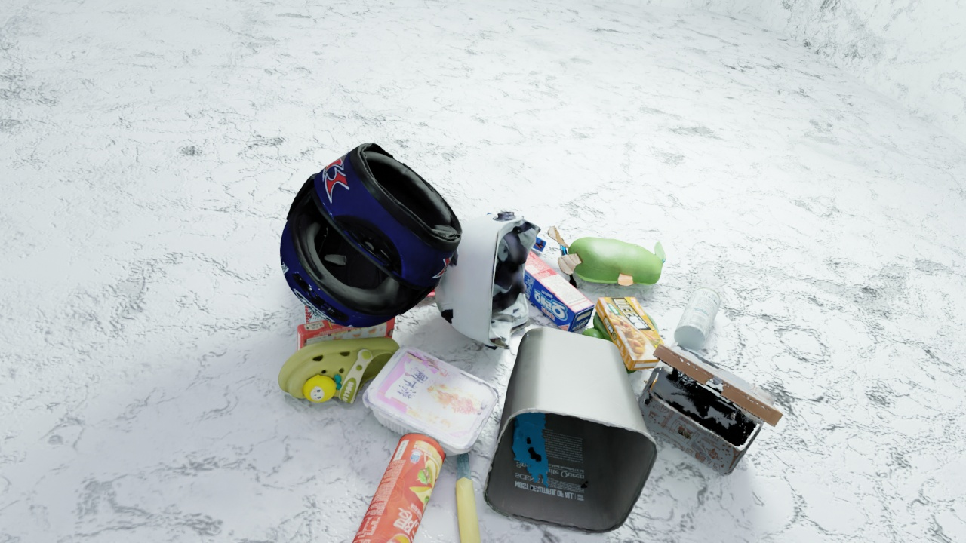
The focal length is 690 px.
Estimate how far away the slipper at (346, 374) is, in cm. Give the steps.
Edge pixels: (279, 373), (384, 366)
Real size across the line of sight ≈ 15.7 cm
Size in pixels = √((384 − 279)² + (373 − 366)²) = 105 px
Distance = focal length × real size / size in pixels = 690 × 15.7 / 105 = 103.2 cm
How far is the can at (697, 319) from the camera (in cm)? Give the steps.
Edge pixels: (711, 288), (686, 349)
Real size across the line of sight ≈ 12.4 cm
Size in pixels = √((711 − 686)² + (349 − 288)²) = 66 px
Distance = focal length × real size / size in pixels = 690 × 12.4 / 66 = 129.6 cm
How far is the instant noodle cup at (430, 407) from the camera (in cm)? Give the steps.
Edge pixels: (374, 378), (482, 430)
Real size across the line of sight ≈ 17.6 cm
Size in pixels = √((482 − 374)² + (430 − 378)²) = 120 px
Distance = focal length × real size / size in pixels = 690 × 17.6 / 120 = 101.2 cm
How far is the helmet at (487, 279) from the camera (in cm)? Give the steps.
Edge pixels: (490, 214), (490, 348)
Real size across the line of sight ≈ 22.4 cm
Size in pixels = 348 − 214 = 134 px
Distance = focal length × real size / size in pixels = 690 × 22.4 / 134 = 115.3 cm
